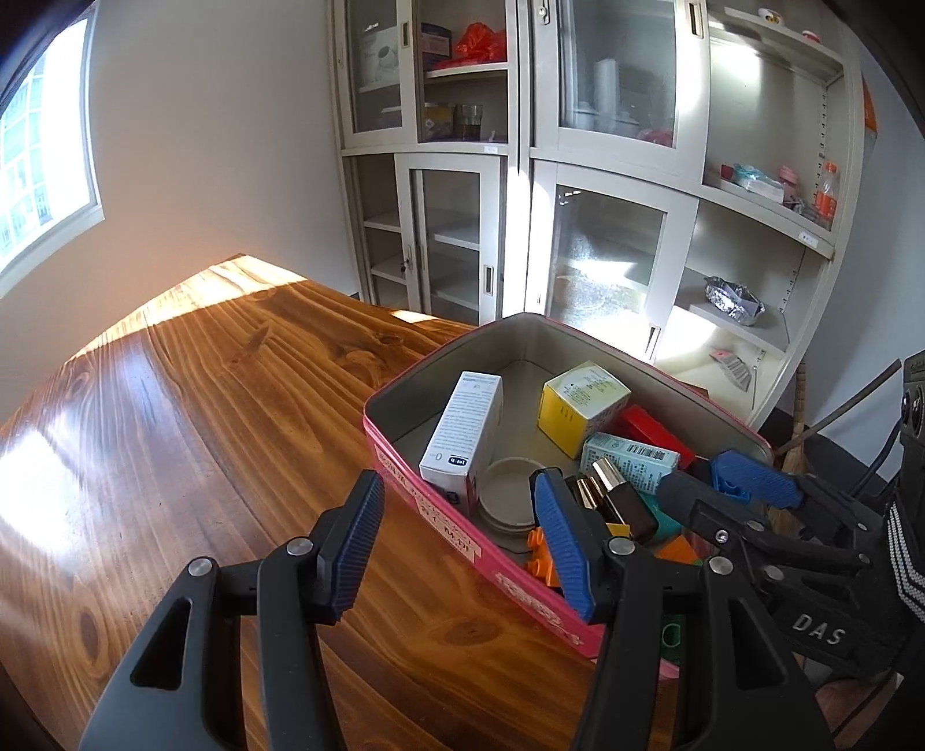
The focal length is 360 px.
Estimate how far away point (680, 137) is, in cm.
51.3
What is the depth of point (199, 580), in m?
0.056
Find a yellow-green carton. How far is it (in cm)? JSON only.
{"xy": [581, 402], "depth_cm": 23.1}
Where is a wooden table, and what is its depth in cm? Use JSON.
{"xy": [191, 416], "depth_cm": 28.9}
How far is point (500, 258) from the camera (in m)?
1.050
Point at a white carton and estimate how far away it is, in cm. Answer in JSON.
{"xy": [462, 428], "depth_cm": 18.4}
